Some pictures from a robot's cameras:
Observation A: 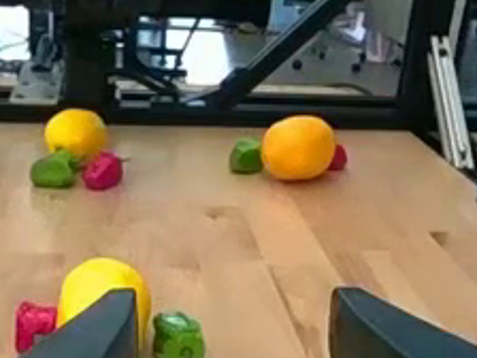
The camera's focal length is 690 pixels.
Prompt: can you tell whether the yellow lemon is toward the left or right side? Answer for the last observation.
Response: left

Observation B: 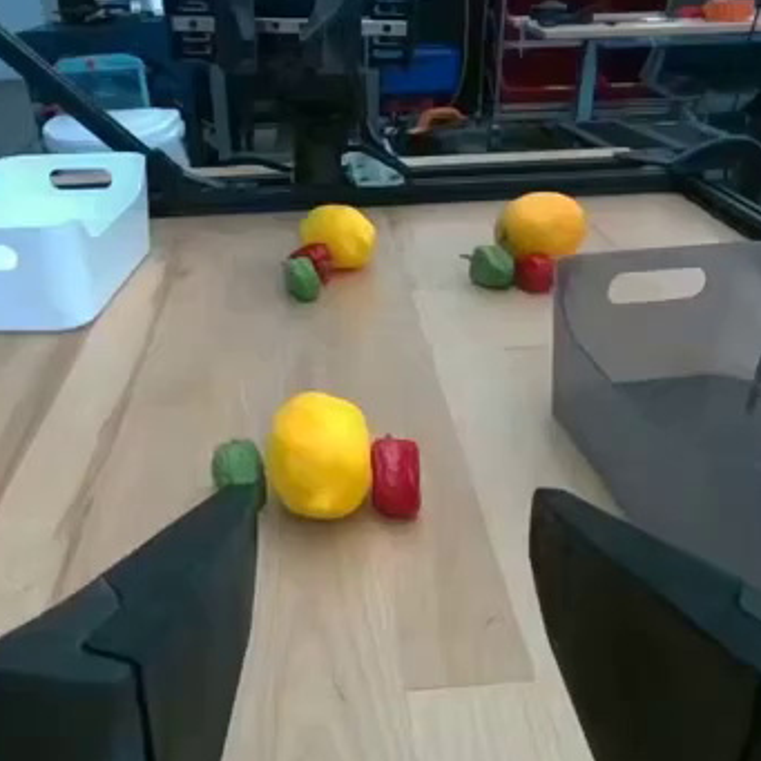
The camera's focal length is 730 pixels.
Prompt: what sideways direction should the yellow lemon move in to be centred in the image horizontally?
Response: left

